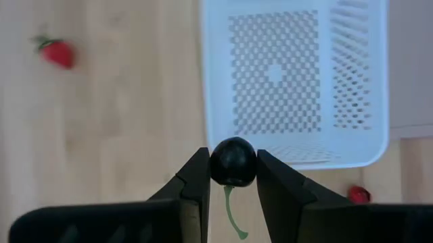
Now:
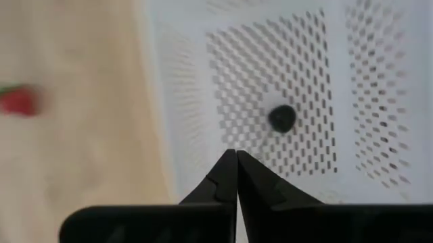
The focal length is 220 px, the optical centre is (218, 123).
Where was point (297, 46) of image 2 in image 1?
[296, 33]
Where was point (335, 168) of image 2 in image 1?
[319, 128]
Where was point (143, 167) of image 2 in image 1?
[162, 120]
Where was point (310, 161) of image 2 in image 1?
[300, 121]
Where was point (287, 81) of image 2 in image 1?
[287, 57]
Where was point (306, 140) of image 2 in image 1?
[298, 104]
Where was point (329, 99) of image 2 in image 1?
[317, 74]
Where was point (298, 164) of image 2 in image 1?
[291, 123]
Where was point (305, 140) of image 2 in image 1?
[297, 104]
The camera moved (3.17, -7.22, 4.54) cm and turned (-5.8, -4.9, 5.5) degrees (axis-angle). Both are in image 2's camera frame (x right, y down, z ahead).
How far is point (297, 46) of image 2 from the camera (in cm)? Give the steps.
Same point in image 1: (296, 33)
Lens distortion: small
With the camera's turn undone = (296, 33) rotated by (5.8, 4.9, -5.5) degrees = (312, -7)
Shift in y = -7 - 46 = -53 px
Pixels from centre = -7 - 123 = -130 px
Depth = (focal length * move down - pixels from centre * move ahead) / shift = (220 * (-7.22) - (-130) * 4.54) / (-53) = (-1588.4 - (-590.2)) / (-53) = -998.2 / (-53) = 18.8 cm
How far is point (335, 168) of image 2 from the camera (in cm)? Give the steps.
Same point in image 1: (319, 128)
Lens distortion: small
With the camera's turn undone = (319, 128) rotated by (5.8, 4.9, -5.5) degrees = (342, 94)
Shift in y = 94 - 168 = -74 px
Pixels from centre = 94 - 123 = -29 px
Depth = (focal length * move down - pixels from centre * move ahead) / shift = (220 * (-7.22) - (-29) * 4.54) / (-74) = (-1588.4 - (-131.66)) / (-74) = -1456.74 / (-74) = 19.7 cm
